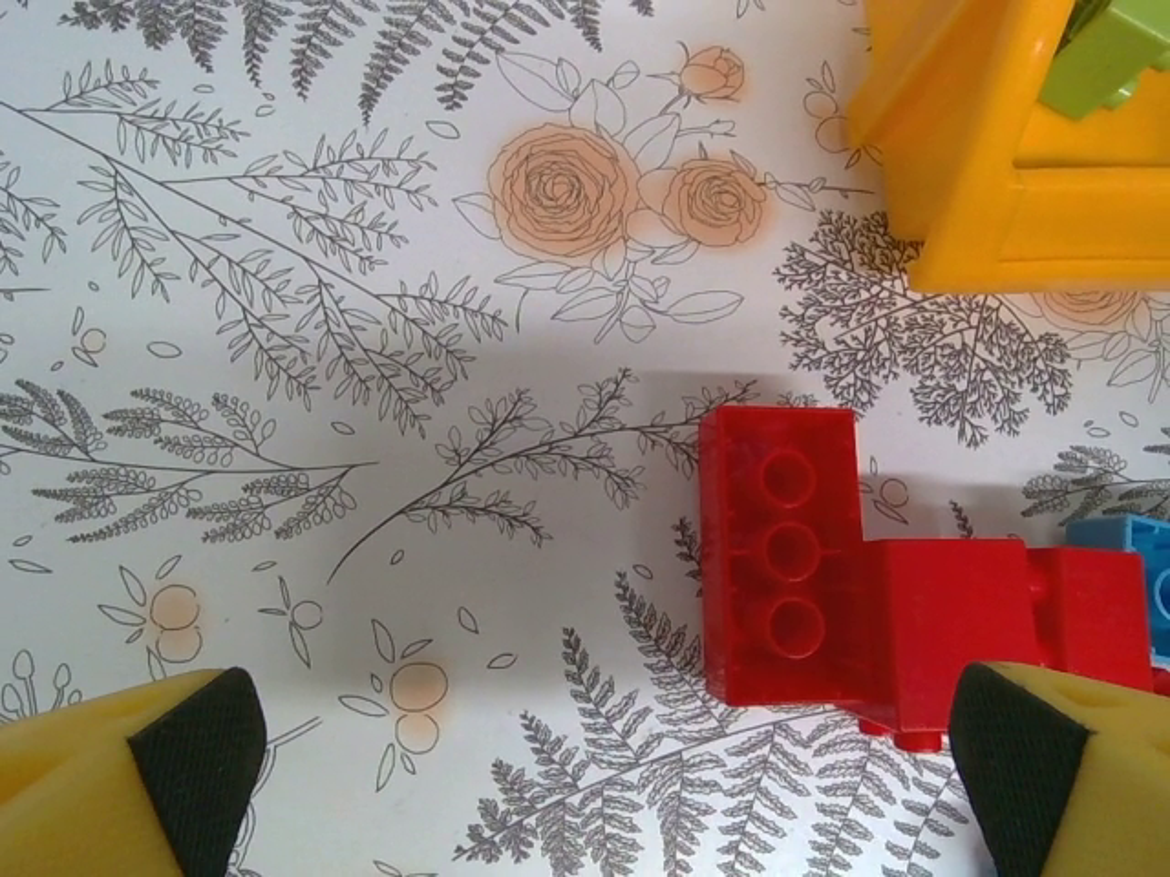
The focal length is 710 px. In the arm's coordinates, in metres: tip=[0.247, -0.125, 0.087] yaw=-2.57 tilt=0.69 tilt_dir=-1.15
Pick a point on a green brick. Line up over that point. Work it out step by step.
Green brick: at (1116, 53)
Going straight down, the gripper lands at: (563, 660)
Error right in the image ~ 0.145 m
Error up in the image ~ 0.151 m
Image right, in the arm's axes = (cos(yaw), sin(yaw)) = (cos(-2.57), sin(-2.57)) = (-0.841, -0.541)
Image up, in the arm's axes = (-sin(yaw), cos(yaw)) = (0.541, -0.841)
Move = error right * image right + error up * image up = 0.145 * (-0.841, -0.541) + 0.151 * (0.541, -0.841) = (-0.040, -0.205) m
Target = tip + move = (0.247, -0.125) + (-0.040, -0.205) = (0.207, -0.330) m
Length of the move = sqrt((-0.040)**2 + (-0.205)**2) = 0.209 m
Lined up before the move (within 0.02 m)? 0.209 >= 0.02, so no
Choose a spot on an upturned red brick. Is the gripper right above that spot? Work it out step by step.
Upturned red brick: at (787, 578)
Going straight down, the gripper lands at: (563, 660)
Error right in the image ~ 0.047 m
Error up in the image ~ 0.017 m
Image right, in the arm's axes = (cos(yaw), sin(yaw)) = (cos(-2.57), sin(-2.57)) = (-0.841, -0.541)
Image up, in the arm's axes = (-sin(yaw), cos(yaw)) = (0.541, -0.841)
Move = error right * image right + error up * image up = 0.047 * (-0.841, -0.541) + 0.017 * (0.541, -0.841) = (-0.030, -0.040) m
Target = tip + move = (0.247, -0.125) + (-0.030, -0.040) = (0.217, -0.165) m
Length of the move = sqrt((-0.030)**2 + (-0.040)**2) = 0.050 m
Lined up (within 0.02 m)? 0.050 >= 0.02, so no
